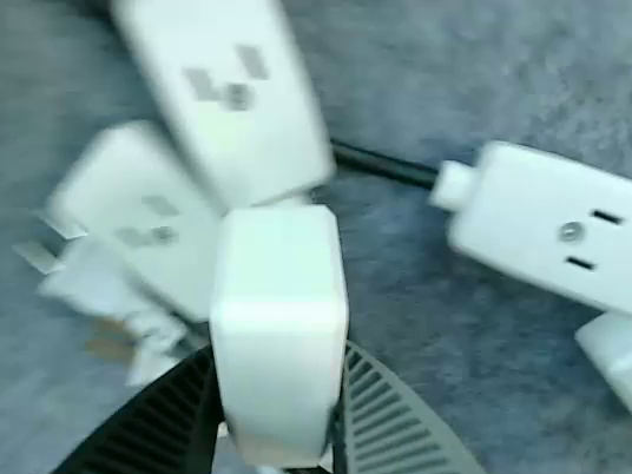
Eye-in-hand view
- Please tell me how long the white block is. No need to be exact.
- Approximately 6 cm.
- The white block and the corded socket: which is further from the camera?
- The corded socket.
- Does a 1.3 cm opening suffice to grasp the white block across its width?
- Nope.
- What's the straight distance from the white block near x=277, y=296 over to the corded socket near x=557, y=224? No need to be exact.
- Approximately 8 cm.
